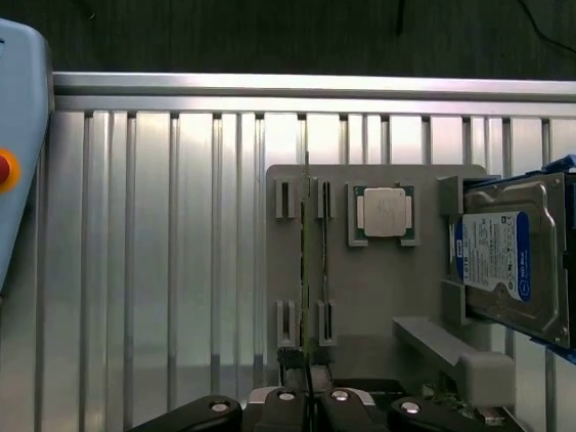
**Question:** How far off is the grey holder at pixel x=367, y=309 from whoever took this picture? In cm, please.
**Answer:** Depth: 37.0 centimeters.

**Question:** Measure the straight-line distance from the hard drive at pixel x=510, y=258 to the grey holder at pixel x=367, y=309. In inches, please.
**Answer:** About 5.3 inches, straight-line.

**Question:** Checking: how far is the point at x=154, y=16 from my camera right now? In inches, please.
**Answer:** Around 48.0 inches.

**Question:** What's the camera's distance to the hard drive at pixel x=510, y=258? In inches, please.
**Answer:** I'd estimate 11.0 inches.

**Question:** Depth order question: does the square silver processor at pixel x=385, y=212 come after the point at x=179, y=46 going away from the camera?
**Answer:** No

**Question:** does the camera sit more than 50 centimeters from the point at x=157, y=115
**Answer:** No

